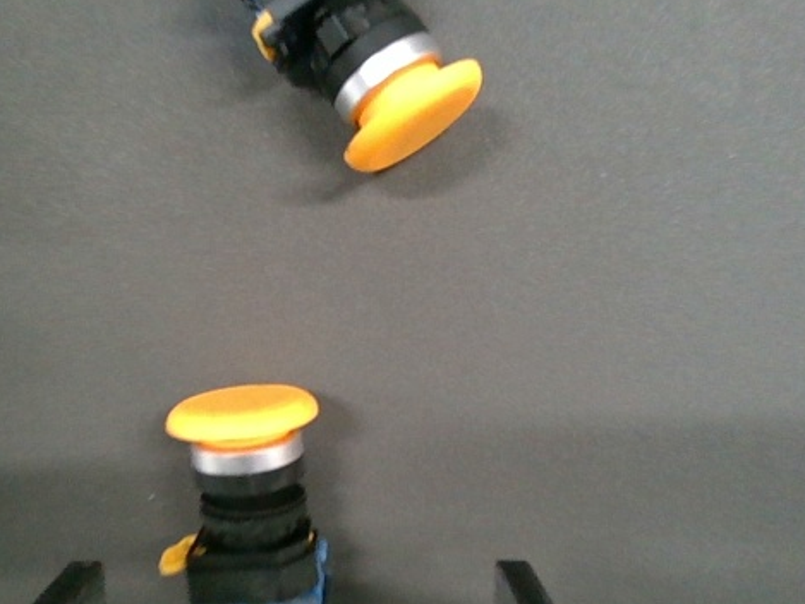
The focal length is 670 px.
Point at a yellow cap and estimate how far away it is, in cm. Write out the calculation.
Location: (416, 107)
Edges: (346, 158), (475, 61)
Span in pixels = sqrt((475 - 346)^2 + (158 - 61)^2) = 161 px
Physical span ≈ 3.7 cm
Depth = focal length * physical span / span in pixels = 670 * 3.7 / 161 = 15.4 cm
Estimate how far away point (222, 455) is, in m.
0.163
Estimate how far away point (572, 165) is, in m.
0.181
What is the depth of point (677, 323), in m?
0.184
